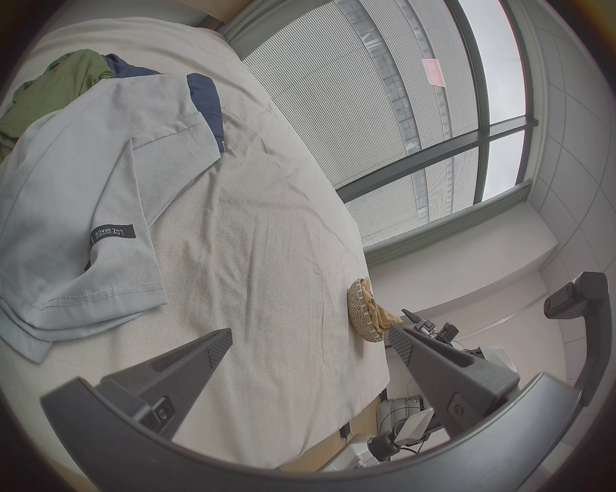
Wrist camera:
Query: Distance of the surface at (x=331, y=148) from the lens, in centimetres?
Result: 120.9 centimeters
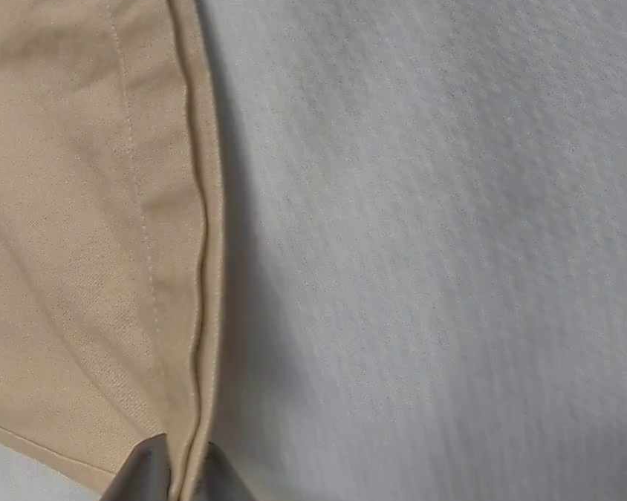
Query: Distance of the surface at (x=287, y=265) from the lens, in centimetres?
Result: 8.3 centimeters
